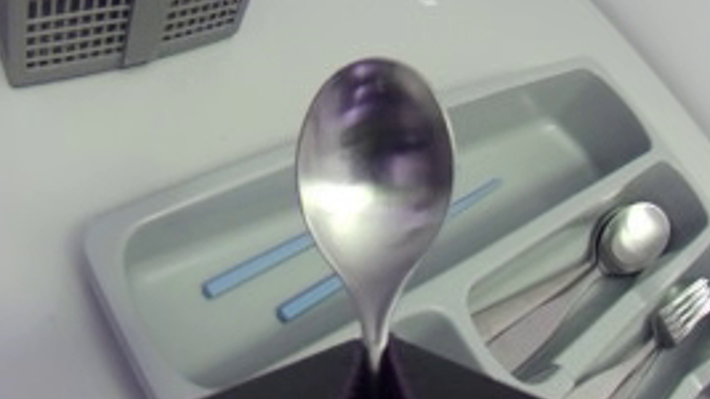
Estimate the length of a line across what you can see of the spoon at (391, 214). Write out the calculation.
Physical span ≈ 2.4 cm
Edge pixels: (304, 214), (448, 214)
Apparent span = 448 − 304 = 144 px
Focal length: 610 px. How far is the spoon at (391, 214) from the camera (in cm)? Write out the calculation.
Distance = focal length × physical span ÷ apparent span = 610 × 2.4 ÷ 144 = 10.2 cm
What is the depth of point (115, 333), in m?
0.20
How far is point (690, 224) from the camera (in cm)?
37.4
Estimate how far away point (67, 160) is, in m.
0.26
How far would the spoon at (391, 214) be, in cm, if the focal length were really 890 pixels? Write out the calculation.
Distance = focal length × physical span ÷ apparent span = 890 × 2.4 ÷ 144 = 14.8 cm
